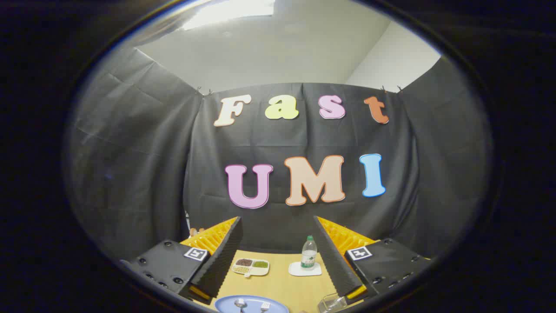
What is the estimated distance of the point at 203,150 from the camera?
90.6 centimetres

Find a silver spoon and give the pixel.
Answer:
[240,303]

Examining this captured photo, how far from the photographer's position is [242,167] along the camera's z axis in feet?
2.742

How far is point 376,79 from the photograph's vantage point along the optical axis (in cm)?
111.7

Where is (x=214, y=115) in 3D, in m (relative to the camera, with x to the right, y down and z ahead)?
(-0.535, -0.424, 0.995)

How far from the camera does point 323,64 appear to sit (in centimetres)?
174.9

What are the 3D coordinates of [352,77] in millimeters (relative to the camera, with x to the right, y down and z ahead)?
(1226, -1659, 1786)

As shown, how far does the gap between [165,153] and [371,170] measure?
4.343ft

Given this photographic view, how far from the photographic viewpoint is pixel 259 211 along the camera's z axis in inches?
29.80

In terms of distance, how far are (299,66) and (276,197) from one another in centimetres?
231.4

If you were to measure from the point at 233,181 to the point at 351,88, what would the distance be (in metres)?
1.202

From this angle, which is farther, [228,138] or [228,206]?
[228,138]

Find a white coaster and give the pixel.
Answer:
(299, 271)

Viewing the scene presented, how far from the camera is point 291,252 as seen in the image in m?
0.660

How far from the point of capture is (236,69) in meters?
1.802

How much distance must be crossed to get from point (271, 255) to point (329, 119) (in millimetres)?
998

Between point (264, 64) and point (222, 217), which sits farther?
point (264, 64)

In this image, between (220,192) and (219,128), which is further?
(219,128)

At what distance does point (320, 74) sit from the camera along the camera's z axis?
1.993m
